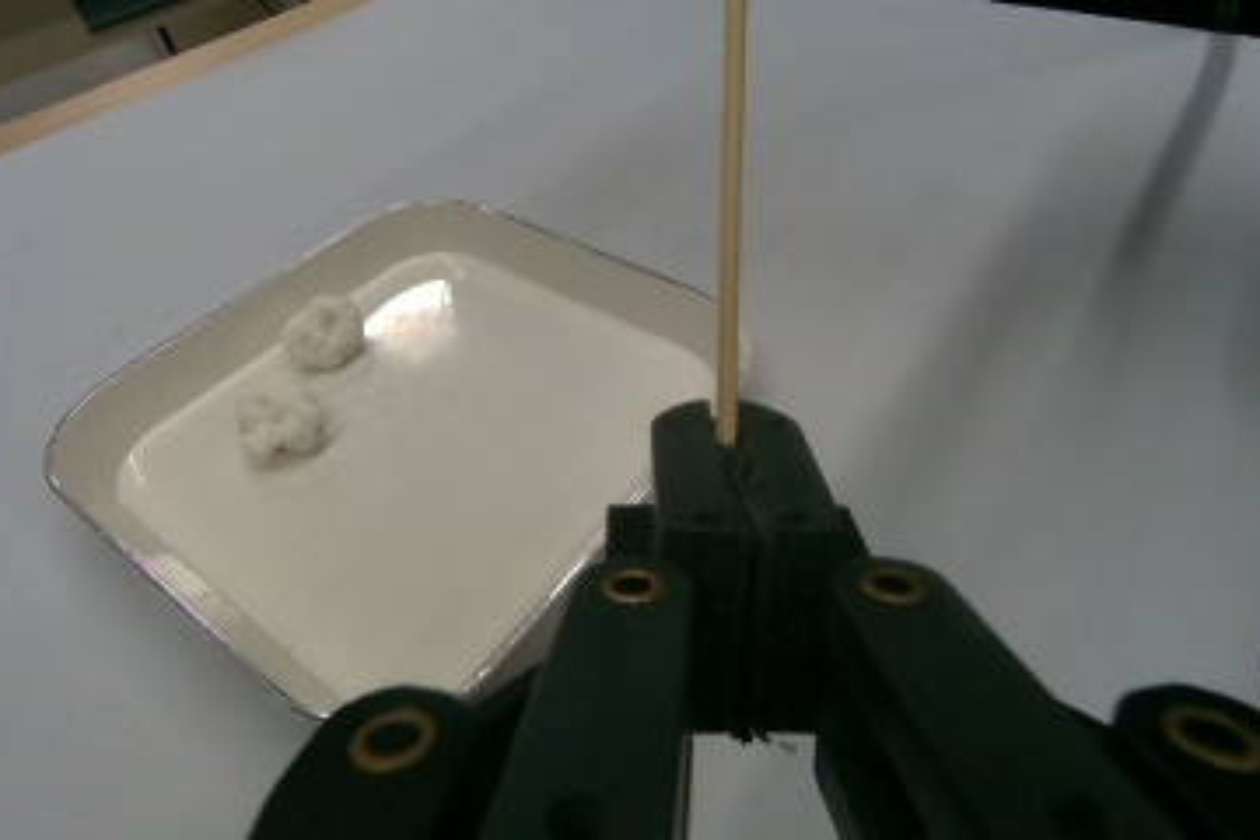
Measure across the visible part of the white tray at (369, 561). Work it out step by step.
Physical size: about 15.1 cm
Opposite edges: (204, 628), (559, 241)
Size in pixels = sqrt((559 - 204)^2 + (628 - 241)^2) = 525 px
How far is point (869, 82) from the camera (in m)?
0.359
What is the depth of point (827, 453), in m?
0.208
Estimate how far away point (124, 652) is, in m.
0.178
